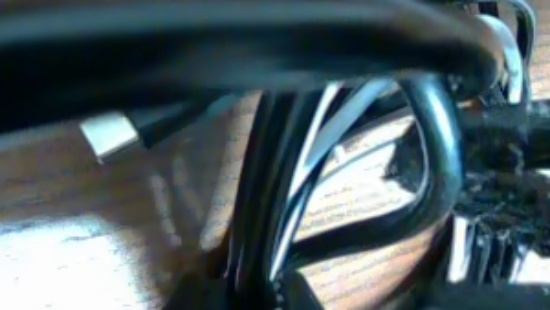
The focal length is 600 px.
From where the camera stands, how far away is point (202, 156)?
0.114m

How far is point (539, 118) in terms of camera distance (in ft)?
0.277

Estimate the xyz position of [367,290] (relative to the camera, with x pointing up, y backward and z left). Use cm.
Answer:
(-3.6, -16.6, -2.5)

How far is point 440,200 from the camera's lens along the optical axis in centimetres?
9.4

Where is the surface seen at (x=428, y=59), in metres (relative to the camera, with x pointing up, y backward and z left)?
(0.012, -0.074, -0.019)

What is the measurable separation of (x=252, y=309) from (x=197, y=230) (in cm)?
3.1

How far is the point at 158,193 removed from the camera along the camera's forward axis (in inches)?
4.36

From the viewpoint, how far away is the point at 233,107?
114 millimetres

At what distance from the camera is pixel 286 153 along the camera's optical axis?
0.096 m

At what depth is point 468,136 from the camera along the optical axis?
0.292 feet

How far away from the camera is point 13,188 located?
93mm

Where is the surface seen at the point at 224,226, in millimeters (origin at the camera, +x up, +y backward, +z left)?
(-14, -124, 11)

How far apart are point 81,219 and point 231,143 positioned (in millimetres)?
32

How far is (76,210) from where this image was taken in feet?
0.332
